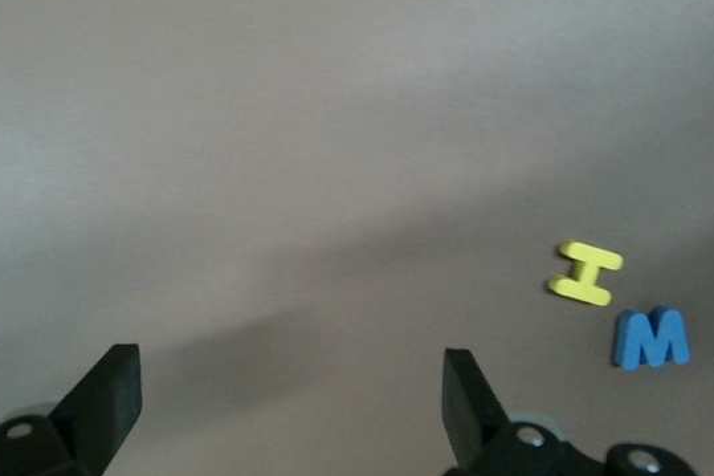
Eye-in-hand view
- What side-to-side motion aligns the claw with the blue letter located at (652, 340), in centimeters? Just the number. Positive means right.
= 19.1
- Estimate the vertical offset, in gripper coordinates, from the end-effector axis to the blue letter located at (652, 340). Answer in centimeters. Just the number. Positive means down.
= 3.7
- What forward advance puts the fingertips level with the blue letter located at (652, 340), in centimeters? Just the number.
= 11.4
